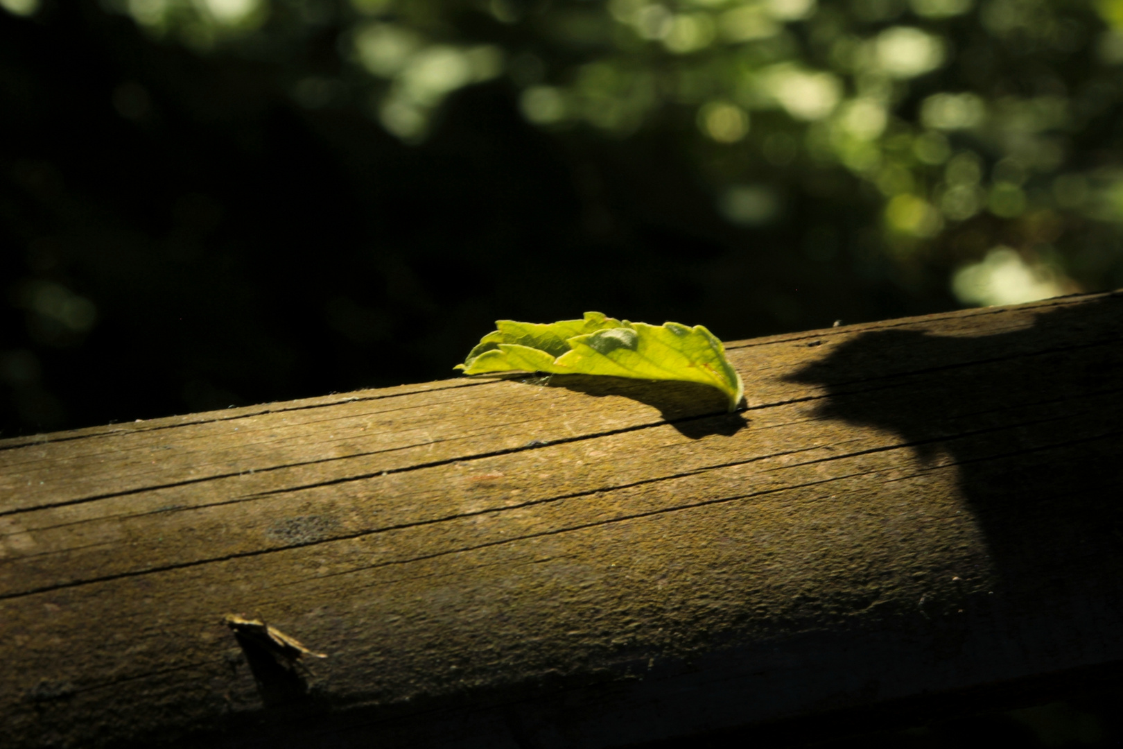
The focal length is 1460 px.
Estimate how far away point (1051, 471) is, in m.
0.267
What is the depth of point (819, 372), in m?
0.302
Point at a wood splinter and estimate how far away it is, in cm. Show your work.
Location: (270, 638)
Edges: (224, 616), (326, 657)
Span in pixels = √((326 − 224)² + (657 − 616)²) = 110 px
Real span ≈ 1.8 cm
Distance = focal length × real span / span in pixels = 1460 × 1.8 / 110 = 23.9 cm
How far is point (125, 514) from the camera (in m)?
0.254
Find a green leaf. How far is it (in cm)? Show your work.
Location: (606, 353)
Edges: (478, 344), (728, 359)
Span in pixels = √((728 − 478)² + (359 − 344)²) = 250 px
Real span ≈ 5.1 cm
Distance = focal length × real span / span in pixels = 1460 × 5.1 / 250 = 29.8 cm
